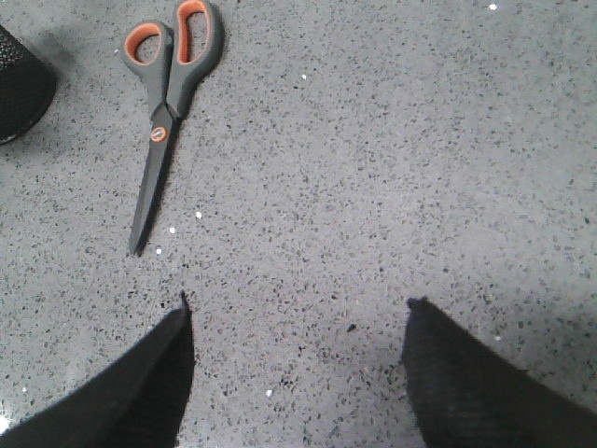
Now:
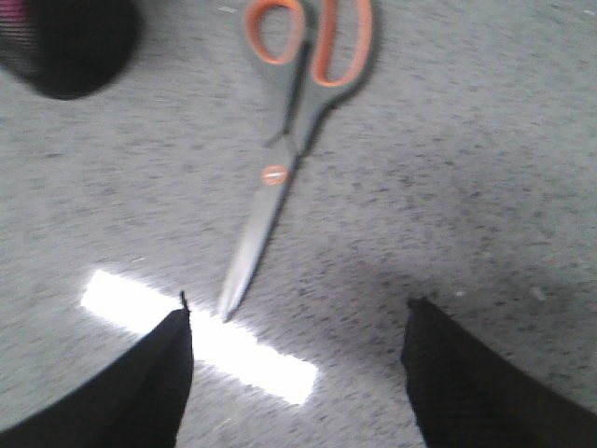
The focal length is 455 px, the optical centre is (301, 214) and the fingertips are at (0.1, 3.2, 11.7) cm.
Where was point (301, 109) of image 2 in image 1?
[173, 85]
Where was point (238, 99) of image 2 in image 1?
[131, 100]
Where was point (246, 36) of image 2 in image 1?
[127, 55]
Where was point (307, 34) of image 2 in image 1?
[169, 40]
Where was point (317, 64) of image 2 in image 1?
[179, 54]
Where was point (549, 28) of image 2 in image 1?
out of view
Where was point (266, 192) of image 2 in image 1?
[155, 148]
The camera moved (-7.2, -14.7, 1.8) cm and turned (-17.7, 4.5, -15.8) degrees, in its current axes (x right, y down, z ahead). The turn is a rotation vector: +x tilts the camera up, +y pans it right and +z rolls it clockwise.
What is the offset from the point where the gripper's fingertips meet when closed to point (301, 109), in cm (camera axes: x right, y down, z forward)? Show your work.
Match in image 1: (173, 85)
Lens distortion: small
Corrected for the turn = (173, 85) rotated by (17.7, -4.5, 15.8) degrees = (178, -136)
Disparity in y = -136 - 109 = -245 px
Pixels from centre = -136 - 214 = -350 px
Depth = (focal length * move down - pixels from centre * move ahead) / disparity = (455 * (-14.7) - (-350) * 1.8) / (-245) = (-6688.5 - (-630)) / (-245) = -6058.5 / (-245) = 24.7 cm
Right of the camera = (x - centre x) * depth / focal length = (301 - 301) * 24.7 / 455 = 0.0 cm
Down from the camera = (y - centre y) * depth / focal length = (109 - 214) * 24.7 / 455 = -5.7 cm
From the fingertips = (right, down, depth) - fingertips = (0.0, -5.7, 24.7) - (0.1, 3.2, 11.7) = (-0.1, -8.9, 13.0) cm
Between the fingers? no
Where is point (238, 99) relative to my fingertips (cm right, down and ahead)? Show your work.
Match in image 1: (131, 100)
Lens distortion: small
Corrected for the turn = (131, 100) rotated by (17.7, -4.5, 15.8) degrees = (125, -133)
Disparity in y = -133 - 99 = -232 px
Pixels from centre = -133 - 214 = -347 px
Depth = (focal length * move down - pixels from centre * move ahead) / disparity = (455 * (-14.7) - (-347) * 1.8) / (-232) = (-6688.5 - (-624.6)) / (-232) = -6063.9 / (-232) = 26.1 cm
Right of the camera = (x - centre x) * depth / focal length = (238 - 301) * 26.1 / 455 = -3.6 cm
Down from the camera = (y - centre y) * depth / focal length = (99 - 214) * 26.1 / 455 = -6.6 cm
From the fingertips = (right, down, depth) - fingertips = (-3.6, -6.6, 26.1) - (0.1, 3.2, 11.7) = (-3.7, -9.8, 14.4) cm
Between the fingers? no
